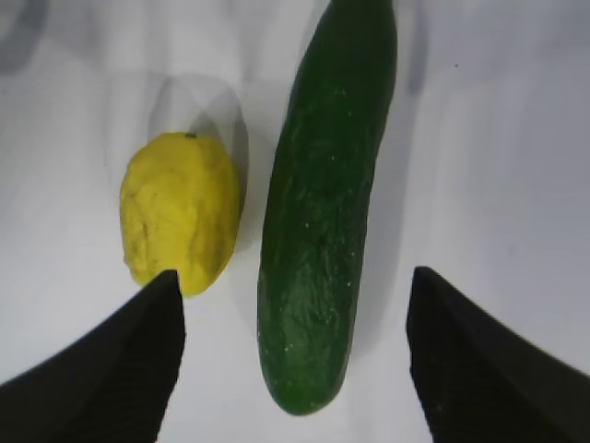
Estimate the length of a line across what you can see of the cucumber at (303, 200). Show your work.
Physical size ≈ 3.7 cm
Endpoints: (268, 195), (367, 211)
Size in the image = √((367 − 268)² + (211 − 195)²) = 100 px
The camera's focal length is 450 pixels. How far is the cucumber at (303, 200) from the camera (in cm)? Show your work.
Distance from the camera = focal length × physical size ÷ size in the image = 450 × 3.7 ÷ 100 = 16.6 cm
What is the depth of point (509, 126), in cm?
18.5
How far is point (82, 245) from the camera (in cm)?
22.2
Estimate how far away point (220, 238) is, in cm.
17.8
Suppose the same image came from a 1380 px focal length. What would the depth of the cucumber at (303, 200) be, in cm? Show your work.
Distance from the camera = focal length × physical size ÷ size in the image = 1380 × 3.7 ÷ 100 = 51.1 cm
